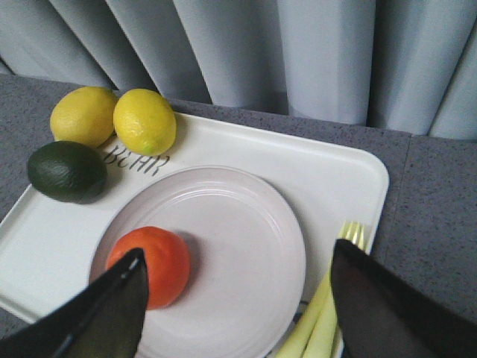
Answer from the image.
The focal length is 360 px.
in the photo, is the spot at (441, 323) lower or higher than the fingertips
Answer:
lower
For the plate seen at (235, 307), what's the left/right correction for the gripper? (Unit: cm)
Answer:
left 0.3
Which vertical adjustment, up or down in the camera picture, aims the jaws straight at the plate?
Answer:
down
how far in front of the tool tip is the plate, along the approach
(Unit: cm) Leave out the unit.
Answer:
15.2
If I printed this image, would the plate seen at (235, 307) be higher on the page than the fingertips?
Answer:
no
